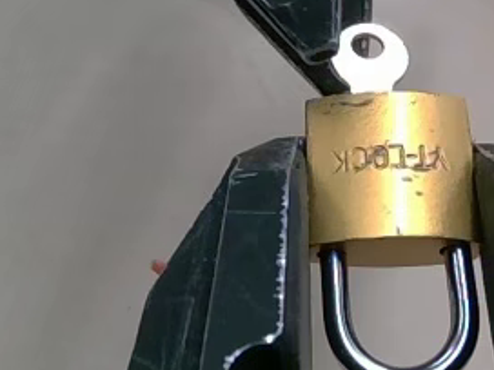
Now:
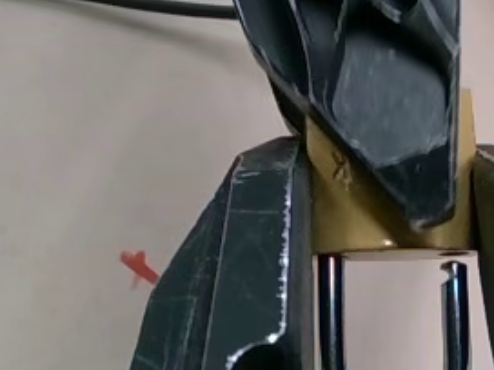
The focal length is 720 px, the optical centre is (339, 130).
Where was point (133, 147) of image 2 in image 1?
[161, 156]
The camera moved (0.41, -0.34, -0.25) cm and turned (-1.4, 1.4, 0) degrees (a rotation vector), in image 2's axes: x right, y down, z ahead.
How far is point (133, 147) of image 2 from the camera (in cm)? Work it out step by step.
In image 1: (161, 156)
Lens distortion: small
Without the rotation = (161, 156) rotated by (1.4, -1.4, 0) degrees = (142, 139)
Disparity in x = 142 − 133 = 9 px, too small to triangulate
Depth by eye ≈ 25.0 cm
